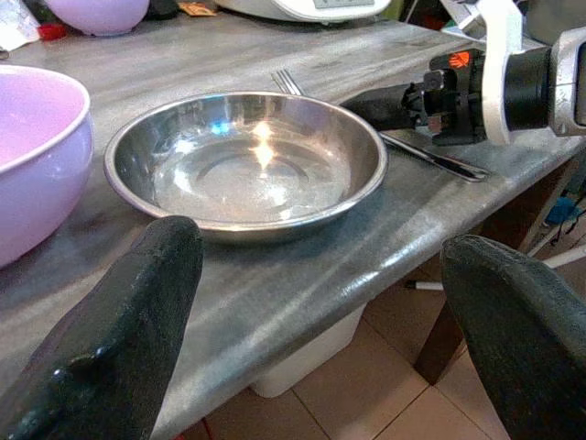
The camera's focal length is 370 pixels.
**Question:** What is the depth value of the surface at [226, 31]? A rough figure will do. Tell me briefly.
**Answer:** Around 52 centimeters.

**Question:** Has the surface at [269, 204] got more than 9 centimeters of space between it and the camera?
**Answer:** Yes

**Question:** Could you work out the distance between the surface at [226, 31] and the surface at [172, 207]? A rough figure will do. Tell me briefly.
**Answer:** About 41 centimeters, straight-line.

**Question:** Quick one: depth of the surface at [172, 207]? A rough figure will do. Tell me briefly.
**Answer:** Close to 21 centimeters.

**Question:** So how far away from us is the surface at [91, 78] in this picture? A rough figure will do. Answer in a sentence.
**Answer:** It's about 38 centimeters away.

**Question:** Work out how far the surface at [188, 93] is from the camera's viewpoint. A rough figure will do. Answer in a sentence.
**Answer:** I'd estimate 36 centimeters.

**Question:** Looking at this photo, is the surface at [286, 322] farther from the camera than the surface at [19, 166]?
**Answer:** Yes

